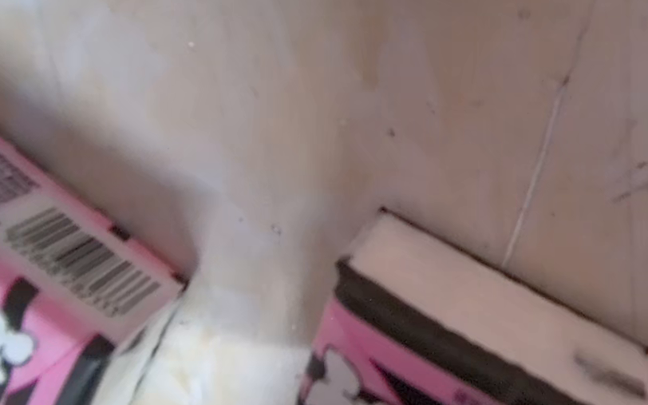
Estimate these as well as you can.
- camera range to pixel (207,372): 13.1 centimetres
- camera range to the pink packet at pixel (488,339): 7.6 centimetres
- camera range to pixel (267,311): 11.8 centimetres
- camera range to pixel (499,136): 8.6 centimetres
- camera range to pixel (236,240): 11.5 centimetres
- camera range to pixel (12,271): 10.3 centimetres
